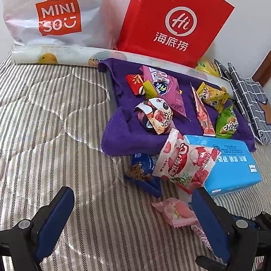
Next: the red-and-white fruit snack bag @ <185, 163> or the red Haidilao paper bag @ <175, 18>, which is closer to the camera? red-and-white fruit snack bag
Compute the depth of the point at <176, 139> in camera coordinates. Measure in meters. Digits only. 0.22
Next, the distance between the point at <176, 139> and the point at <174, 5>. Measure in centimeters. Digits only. 33
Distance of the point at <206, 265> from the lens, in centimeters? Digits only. 14
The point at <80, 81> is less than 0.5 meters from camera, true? Yep.
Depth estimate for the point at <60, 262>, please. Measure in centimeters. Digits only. 13
